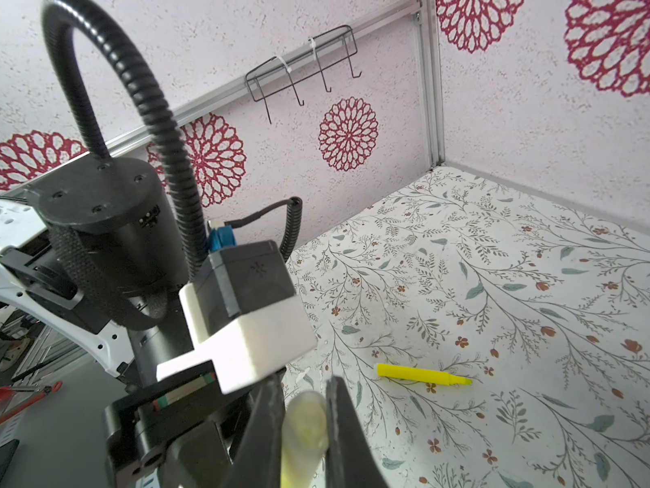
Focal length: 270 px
Point to a bare yellow pen, then give the depth in metres.
(424,374), 0.39 m
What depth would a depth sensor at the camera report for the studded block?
This image doesn't seem to have a studded block in it.
I need to know which of the translucent pen cap and point (578,133) is farther from the camera.
point (578,133)
